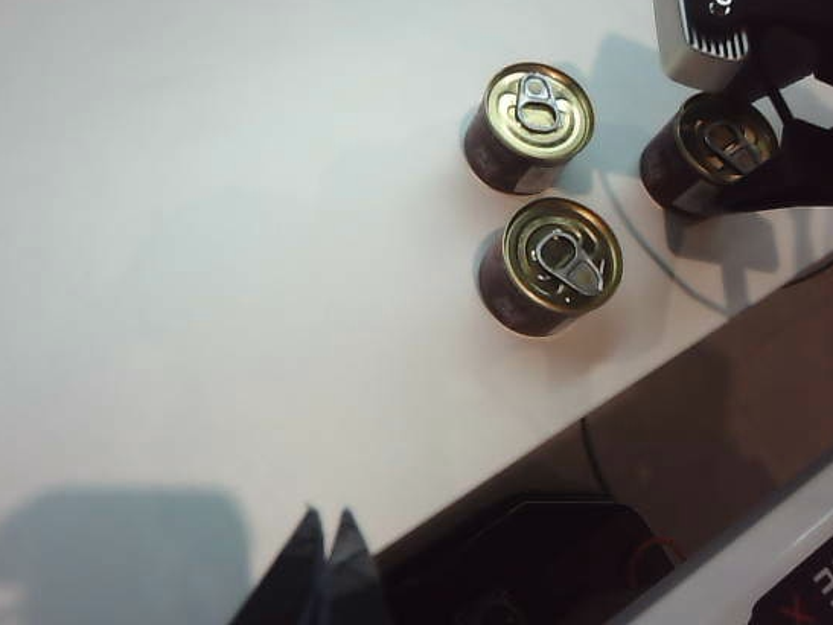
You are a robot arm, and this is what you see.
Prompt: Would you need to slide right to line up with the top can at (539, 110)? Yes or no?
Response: Yes

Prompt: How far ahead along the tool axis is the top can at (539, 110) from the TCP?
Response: The top can at (539, 110) is 252 mm ahead.

